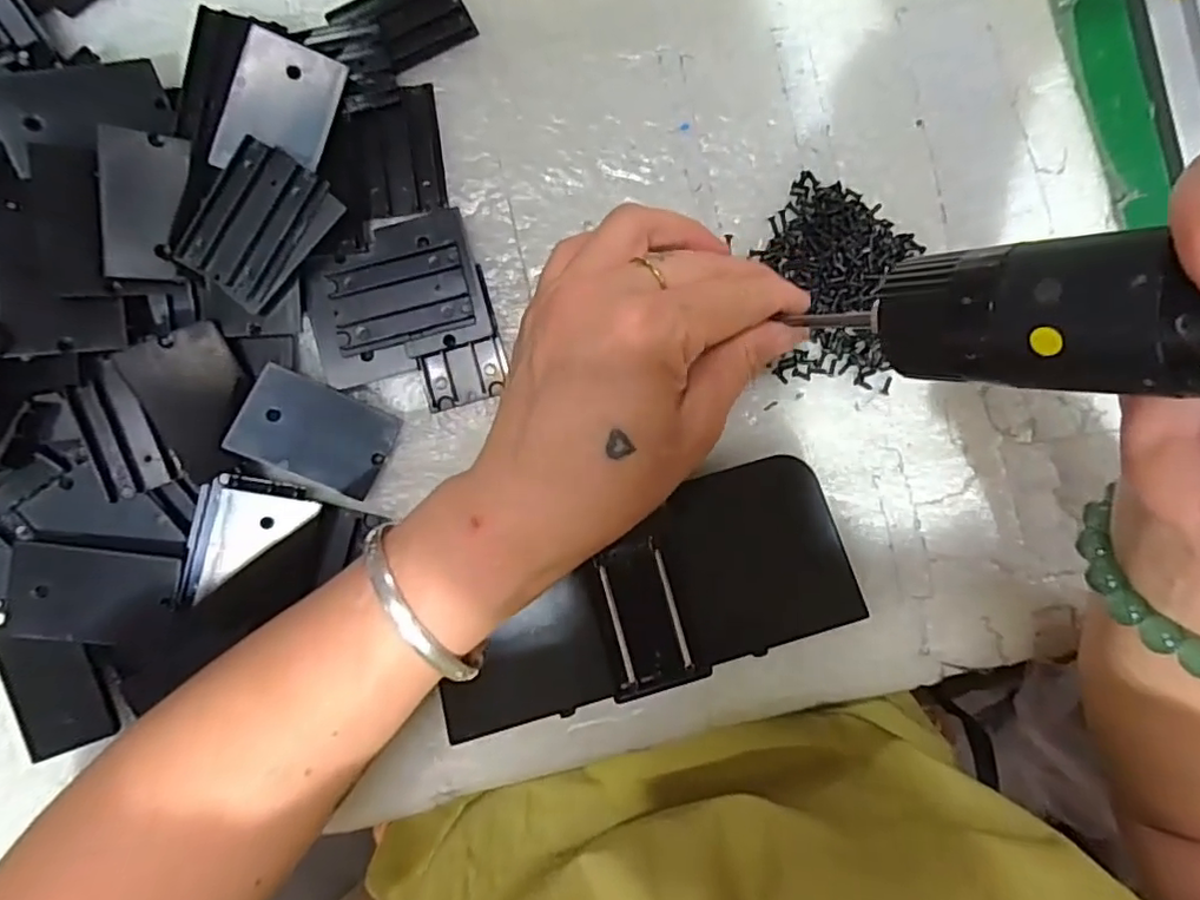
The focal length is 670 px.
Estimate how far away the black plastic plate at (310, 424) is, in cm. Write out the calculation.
Endpoints: (242, 404), (383, 466)
Actual span ≈ 6.1 cm
Span in the image = √((383 − 242)² + (466 − 404)²) = 154 px
Distance = focal length × actual span / span in the image = 670 × 6.1 / 154 = 26.5 cm
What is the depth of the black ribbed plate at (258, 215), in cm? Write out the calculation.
Endpoints: (295, 159), (206, 284)
Actual span ≈ 5.9 cm
Span in the image = √((295 − 206)² + (284 − 159)²) = 153 px
Distance = focal length × actual span / span in the image = 670 × 5.9 / 153 = 25.8 cm
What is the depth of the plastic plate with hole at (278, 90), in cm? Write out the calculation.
Endpoints: (266, 27), (218, 169)
Actual span ≈ 5.8 cm
Span in the image = √((266 − 218)² + (169 − 27)²) = 150 px
Distance = focal length × actual span / span in the image = 670 × 5.8 / 150 = 25.9 cm
